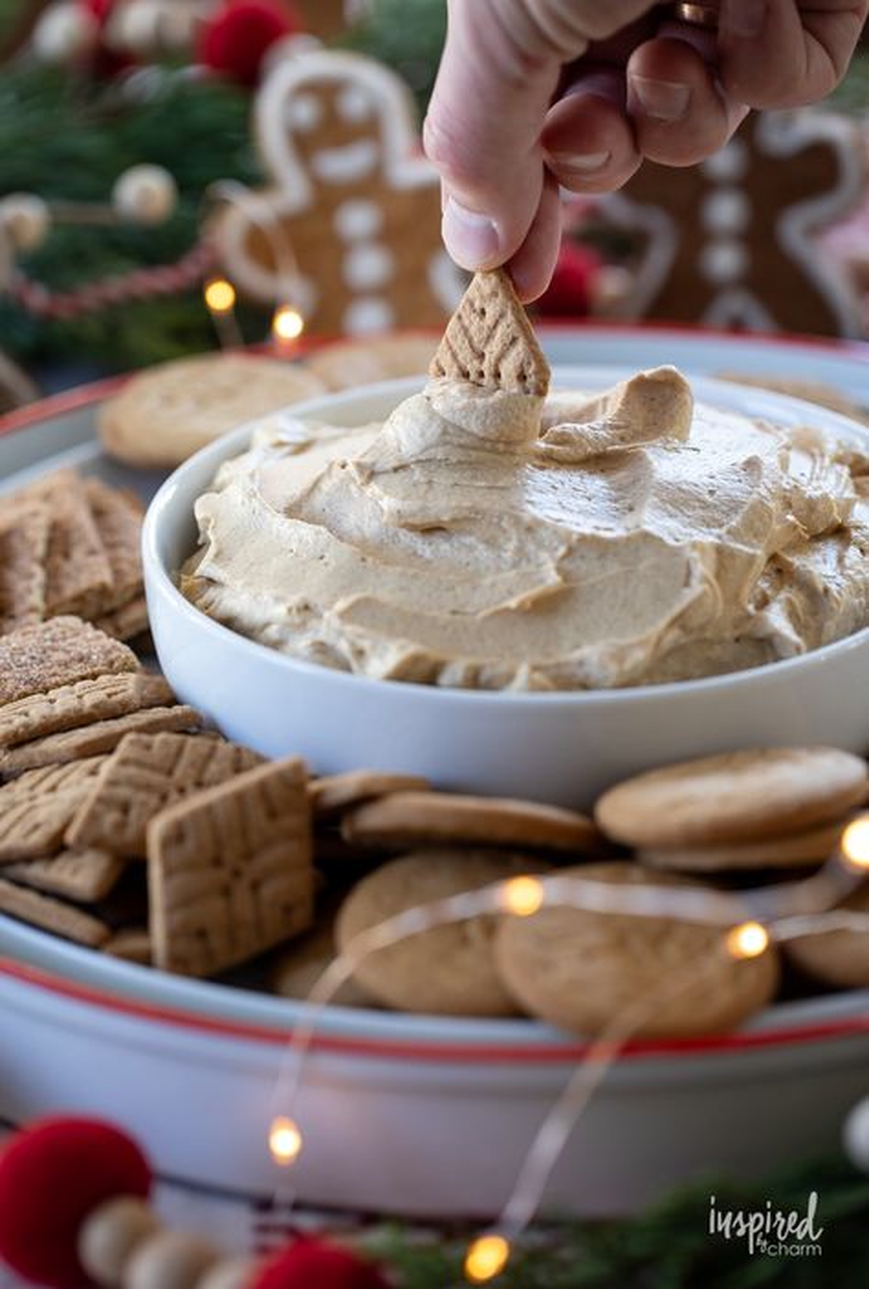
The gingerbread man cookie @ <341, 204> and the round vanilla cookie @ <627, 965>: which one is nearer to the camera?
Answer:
round vanilla cookie
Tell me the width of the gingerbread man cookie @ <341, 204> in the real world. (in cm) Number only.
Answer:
7.8
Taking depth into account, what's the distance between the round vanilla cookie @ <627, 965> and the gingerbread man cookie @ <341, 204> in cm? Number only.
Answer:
47.0
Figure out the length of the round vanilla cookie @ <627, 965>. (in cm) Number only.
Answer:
5.2
